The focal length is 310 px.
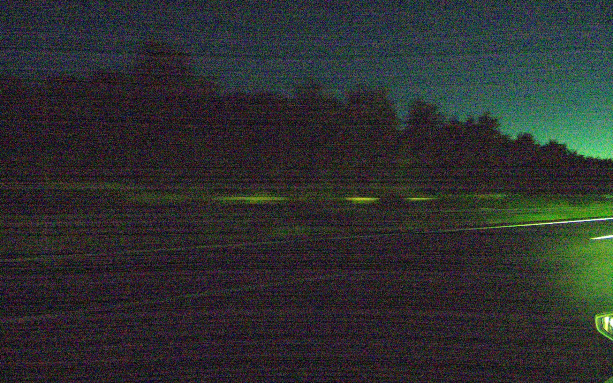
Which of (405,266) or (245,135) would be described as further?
(245,135)

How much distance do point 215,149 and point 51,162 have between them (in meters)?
13.8

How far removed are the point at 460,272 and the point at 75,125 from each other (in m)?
32.6

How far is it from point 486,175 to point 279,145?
43330 mm

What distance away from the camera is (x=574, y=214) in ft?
77.8

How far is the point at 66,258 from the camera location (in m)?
6.84

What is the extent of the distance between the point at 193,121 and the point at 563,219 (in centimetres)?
3236

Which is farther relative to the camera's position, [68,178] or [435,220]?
[68,178]

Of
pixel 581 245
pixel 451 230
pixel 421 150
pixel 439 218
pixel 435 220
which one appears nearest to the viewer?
pixel 581 245

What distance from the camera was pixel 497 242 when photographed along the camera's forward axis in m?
10.5

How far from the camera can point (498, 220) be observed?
726 inches

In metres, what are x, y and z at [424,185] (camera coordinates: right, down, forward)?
(18.86, -1.31, 51.31)

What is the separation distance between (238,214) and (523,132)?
84122 mm

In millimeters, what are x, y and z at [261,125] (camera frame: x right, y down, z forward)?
(-5708, -7864, 37687)

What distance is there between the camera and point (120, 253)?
7375 mm

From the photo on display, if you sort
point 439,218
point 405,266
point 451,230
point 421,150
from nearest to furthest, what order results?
point 405,266, point 451,230, point 439,218, point 421,150

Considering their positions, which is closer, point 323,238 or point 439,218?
point 323,238

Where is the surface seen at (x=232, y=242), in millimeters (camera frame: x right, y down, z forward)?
(-2286, 1399, 9386)

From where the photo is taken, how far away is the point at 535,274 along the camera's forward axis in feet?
20.0

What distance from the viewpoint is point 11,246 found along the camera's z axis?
7558mm

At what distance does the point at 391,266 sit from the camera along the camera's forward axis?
6629 mm

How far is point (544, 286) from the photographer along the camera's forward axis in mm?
5323

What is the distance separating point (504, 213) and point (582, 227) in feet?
12.8
